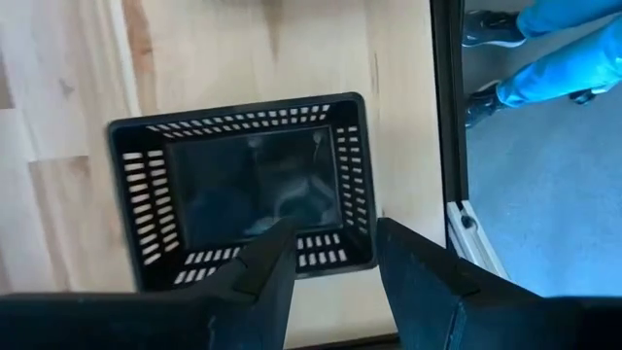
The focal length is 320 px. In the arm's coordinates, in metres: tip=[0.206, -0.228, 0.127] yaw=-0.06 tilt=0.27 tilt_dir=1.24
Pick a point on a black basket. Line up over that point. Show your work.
Black basket: pixel (248, 189)
Going straight down, the gripper lands at: (313, 186)
Gap right in the image ≈ -0.052 m
Gap up in the image ≈ -0.002 m
Image right, in the arm's axes = (cos(yaw), sin(yaw)) = (cos(-0.06), sin(-0.06)) = (0.998, -0.060)
Image up, in the arm's axes = (-sin(yaw), cos(yaw)) = (0.060, 0.998)
Move = gap right * image right + gap up * image up = -0.052 * (0.998, -0.060) + (-0.002) * (0.060, 0.998) = (-0.052, 0.001) m
Target = tip + move = (0.206, -0.228) + (-0.052, 0.001) = (0.154, -0.227) m
Length of the move = sqrt((-0.052)^2 + 0.001^2) = 0.052 m
Lined up before moving (within 0.02 m)? 0.052 >= 0.02, so no
